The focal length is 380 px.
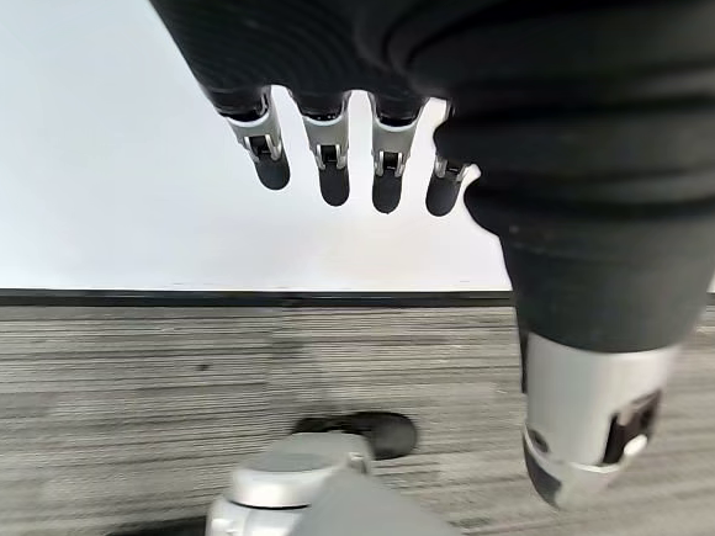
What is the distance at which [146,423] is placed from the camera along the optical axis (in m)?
0.52

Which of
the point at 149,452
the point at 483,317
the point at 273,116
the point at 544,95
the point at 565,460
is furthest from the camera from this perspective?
the point at 483,317

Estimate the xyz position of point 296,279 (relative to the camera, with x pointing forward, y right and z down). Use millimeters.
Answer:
(504, -80, 15)

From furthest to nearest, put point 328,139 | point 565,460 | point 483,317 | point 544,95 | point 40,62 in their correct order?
point 483,317 → point 40,62 → point 328,139 → point 565,460 → point 544,95

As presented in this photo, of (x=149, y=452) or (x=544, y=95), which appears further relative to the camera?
(x=149, y=452)

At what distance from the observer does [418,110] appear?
0.456 feet

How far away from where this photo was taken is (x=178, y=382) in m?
0.54

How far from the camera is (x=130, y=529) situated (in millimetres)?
486

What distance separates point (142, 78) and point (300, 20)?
7.63 inches

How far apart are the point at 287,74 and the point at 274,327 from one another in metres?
0.53

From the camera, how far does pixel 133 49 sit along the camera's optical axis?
0.20m

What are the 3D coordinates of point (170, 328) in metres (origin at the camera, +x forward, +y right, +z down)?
(0.558, -0.272, 0.089)

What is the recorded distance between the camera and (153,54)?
8.14 inches

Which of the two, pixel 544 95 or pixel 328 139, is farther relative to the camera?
pixel 328 139

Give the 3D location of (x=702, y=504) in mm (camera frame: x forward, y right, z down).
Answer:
(605, 575, 395)

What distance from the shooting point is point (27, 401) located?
50.9 cm

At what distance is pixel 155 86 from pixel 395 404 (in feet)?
1.64

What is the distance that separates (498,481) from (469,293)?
293 mm

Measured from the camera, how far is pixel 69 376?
1.718ft

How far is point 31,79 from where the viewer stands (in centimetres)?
21.3

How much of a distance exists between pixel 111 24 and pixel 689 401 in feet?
2.94

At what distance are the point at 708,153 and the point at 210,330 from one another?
1.932 feet

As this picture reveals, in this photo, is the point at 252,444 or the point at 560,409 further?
the point at 252,444
